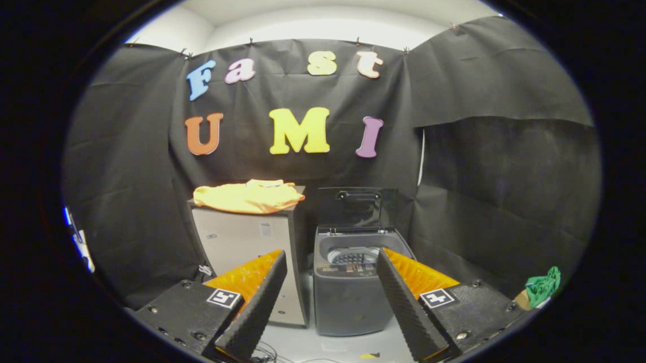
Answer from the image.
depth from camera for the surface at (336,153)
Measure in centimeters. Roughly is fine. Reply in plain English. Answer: From where the picture was taken, the surface at (336,153) is about 101 centimeters away.
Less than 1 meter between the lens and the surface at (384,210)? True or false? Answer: True
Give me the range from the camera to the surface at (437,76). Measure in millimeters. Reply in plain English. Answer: The range from the camera to the surface at (437,76) is 646 millimeters.
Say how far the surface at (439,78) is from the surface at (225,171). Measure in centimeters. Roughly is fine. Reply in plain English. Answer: A string stretched from the surface at (439,78) to the surface at (225,171) would measure 128 centimeters.
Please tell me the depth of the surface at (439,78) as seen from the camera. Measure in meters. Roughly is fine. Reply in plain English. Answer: Relative to the camera, the surface at (439,78) sits at a depth of 0.64 meters.
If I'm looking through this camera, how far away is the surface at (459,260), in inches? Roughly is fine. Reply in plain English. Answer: The z-distance from the camera to the surface at (459,260) is 26 inches.
